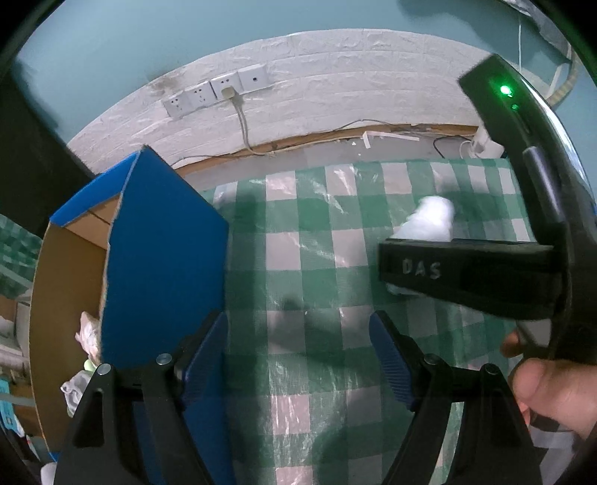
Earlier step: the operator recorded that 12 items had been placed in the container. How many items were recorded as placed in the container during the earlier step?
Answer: It was recorded that 12 items had been placed in the container.
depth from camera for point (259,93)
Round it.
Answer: 56 centimetres.
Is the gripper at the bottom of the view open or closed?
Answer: It is open.
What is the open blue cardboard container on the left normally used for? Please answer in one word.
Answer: Storage
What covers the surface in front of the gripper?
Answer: The surface is covered with a shiny green-and-white checked covering.
